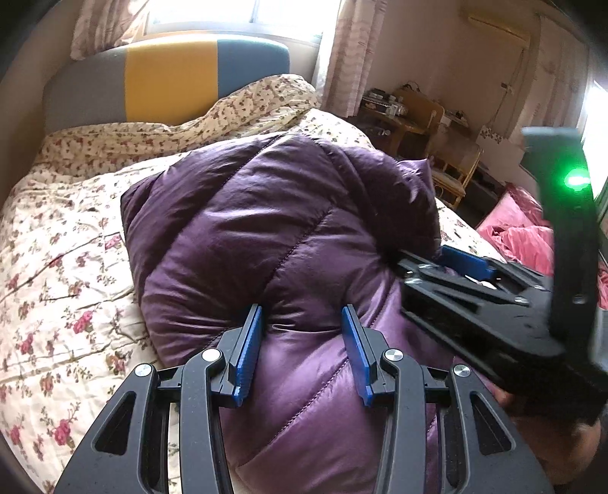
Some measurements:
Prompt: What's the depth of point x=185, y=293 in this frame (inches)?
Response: Roughly 4.9 in

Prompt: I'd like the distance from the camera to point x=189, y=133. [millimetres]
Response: Roughly 681 mm

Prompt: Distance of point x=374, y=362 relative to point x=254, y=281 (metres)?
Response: Roughly 0.073 m

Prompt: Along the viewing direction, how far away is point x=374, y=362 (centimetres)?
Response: Roughly 7.6 cm

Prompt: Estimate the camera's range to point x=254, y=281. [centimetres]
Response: Roughly 12.1 cm

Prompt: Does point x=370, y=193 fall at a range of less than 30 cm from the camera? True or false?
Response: True

